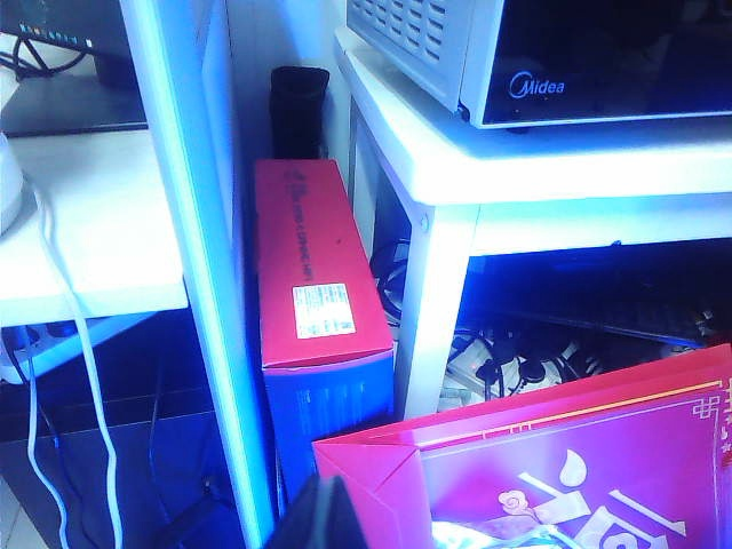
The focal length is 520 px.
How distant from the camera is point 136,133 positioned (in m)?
0.50

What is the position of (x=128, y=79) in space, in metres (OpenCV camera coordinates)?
(-0.279, -0.222, 0.590)

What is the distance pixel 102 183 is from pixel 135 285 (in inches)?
5.31

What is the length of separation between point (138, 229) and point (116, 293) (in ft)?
0.19

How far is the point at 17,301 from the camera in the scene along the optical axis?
315 millimetres

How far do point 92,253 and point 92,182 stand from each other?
10.0 cm

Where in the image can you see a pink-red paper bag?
(549,482)

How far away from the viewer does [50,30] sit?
0.54 metres

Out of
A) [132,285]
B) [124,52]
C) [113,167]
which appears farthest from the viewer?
[124,52]

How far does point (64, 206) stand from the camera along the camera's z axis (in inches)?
14.93

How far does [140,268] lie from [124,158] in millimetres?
164

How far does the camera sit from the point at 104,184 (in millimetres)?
410

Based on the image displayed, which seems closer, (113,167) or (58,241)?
(58,241)

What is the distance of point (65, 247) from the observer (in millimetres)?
345

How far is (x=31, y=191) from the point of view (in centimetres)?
38.7

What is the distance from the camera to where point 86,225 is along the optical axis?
362mm

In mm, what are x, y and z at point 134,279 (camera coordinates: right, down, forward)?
(-151, 2, 327)

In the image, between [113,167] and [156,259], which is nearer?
[156,259]
